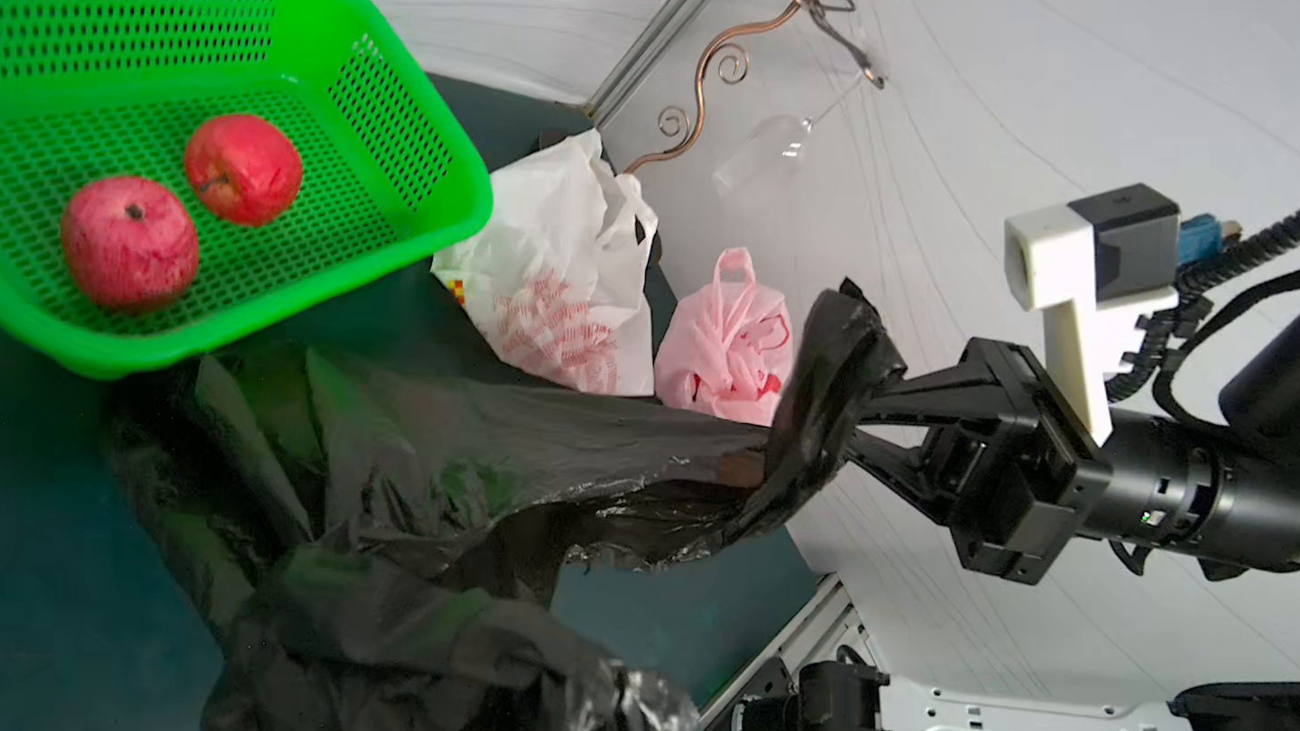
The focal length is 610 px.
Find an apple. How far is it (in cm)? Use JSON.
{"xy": [240, 161], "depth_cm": 41.7}
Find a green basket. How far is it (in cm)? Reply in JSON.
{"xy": [23, 59], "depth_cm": 38.9}
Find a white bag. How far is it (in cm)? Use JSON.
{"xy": [547, 277], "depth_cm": 56.6}
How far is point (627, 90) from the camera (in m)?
0.881
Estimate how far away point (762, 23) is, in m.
0.736
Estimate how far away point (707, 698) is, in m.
0.599
